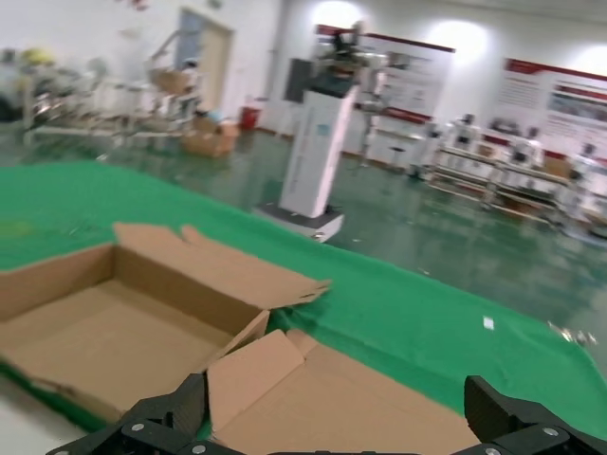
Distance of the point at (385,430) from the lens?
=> about 0.37 m
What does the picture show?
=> An open, empty cardboard box sits on a green cloth in a large room, with a tall white machine and blurry workstations in the background.
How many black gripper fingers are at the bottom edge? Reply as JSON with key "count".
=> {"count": 2}
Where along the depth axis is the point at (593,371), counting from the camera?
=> about 0.57 m
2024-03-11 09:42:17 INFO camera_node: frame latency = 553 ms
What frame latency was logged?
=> The logged frame latency was 553 ms.
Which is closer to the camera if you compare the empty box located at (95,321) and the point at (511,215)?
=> the empty box located at (95,321)
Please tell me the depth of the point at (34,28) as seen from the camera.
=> about 3.85 m
